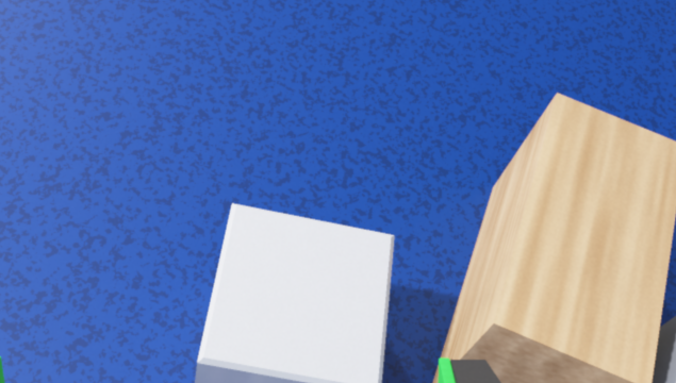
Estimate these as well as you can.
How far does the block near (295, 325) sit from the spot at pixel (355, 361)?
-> 16 millimetres.
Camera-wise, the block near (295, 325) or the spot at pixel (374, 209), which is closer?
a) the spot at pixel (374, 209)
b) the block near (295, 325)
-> b) the block near (295, 325)
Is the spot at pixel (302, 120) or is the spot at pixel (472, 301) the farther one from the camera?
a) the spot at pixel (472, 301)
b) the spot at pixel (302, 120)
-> b) the spot at pixel (302, 120)
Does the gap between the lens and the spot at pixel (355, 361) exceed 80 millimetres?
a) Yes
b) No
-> a) Yes
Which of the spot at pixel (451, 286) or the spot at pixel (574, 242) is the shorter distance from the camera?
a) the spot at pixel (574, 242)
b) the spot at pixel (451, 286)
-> a) the spot at pixel (574, 242)
